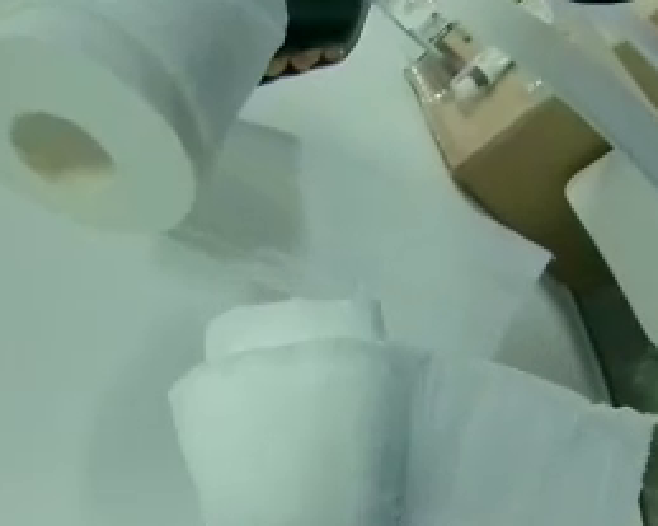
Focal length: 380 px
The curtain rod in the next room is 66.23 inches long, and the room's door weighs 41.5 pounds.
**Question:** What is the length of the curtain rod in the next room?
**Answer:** 66.23 inches

**Question:** does the camera sit more than 10 inches from the surface at [605, 257]
**Answer:** Yep

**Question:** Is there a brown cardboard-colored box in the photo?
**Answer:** Yes, a brown box is in the upper right.

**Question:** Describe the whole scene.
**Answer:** Two rolls of white paper are seen up close over a pale surface, one at the upper left and one at the bottom. A brown box with some clear and white items on it is at the upper right, and part of a dark object with rounded tan shapes shows at the top edge.

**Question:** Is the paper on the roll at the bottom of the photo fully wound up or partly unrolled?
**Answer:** It is partly unrolled, with a loose length stretching to the right.

**Question:** What's the depth to the surface at [257, 512]? Report lengths in inches. Number only.
**Answer:** 3.5

**Question:** How far is it from the surface at [257, 512] over to the old roll located at [301, 514]? Report lengths in inches. Number only.
**Answer:** 0.5

